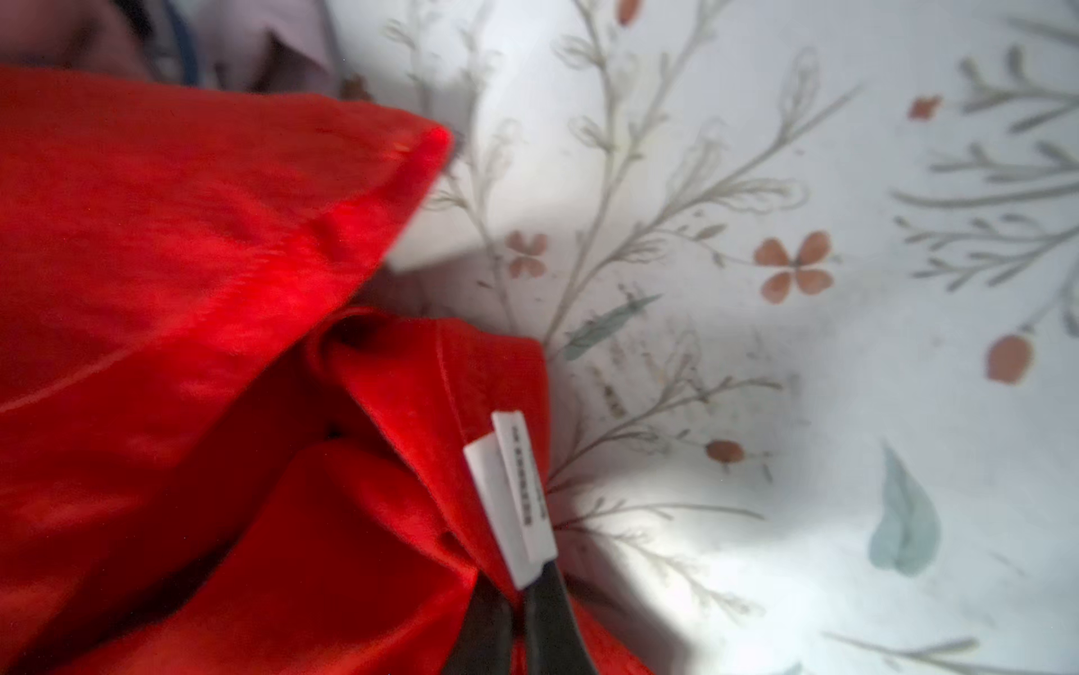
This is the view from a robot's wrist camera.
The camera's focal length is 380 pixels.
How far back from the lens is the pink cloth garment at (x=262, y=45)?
4.6 inches
